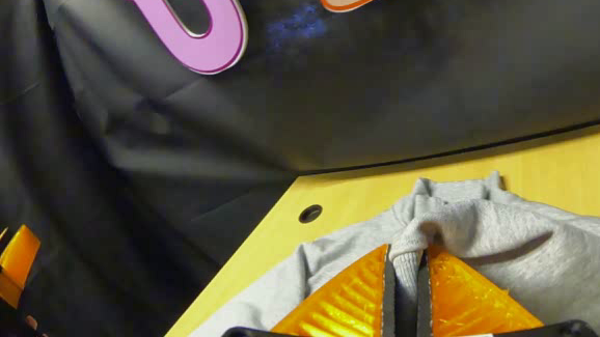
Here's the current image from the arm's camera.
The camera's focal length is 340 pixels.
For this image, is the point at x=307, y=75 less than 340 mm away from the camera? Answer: No
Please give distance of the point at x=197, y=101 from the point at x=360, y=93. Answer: 344 mm
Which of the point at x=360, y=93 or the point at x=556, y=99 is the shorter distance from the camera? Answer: The point at x=556, y=99
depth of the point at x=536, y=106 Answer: 399 mm
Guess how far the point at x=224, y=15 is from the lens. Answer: 480 mm
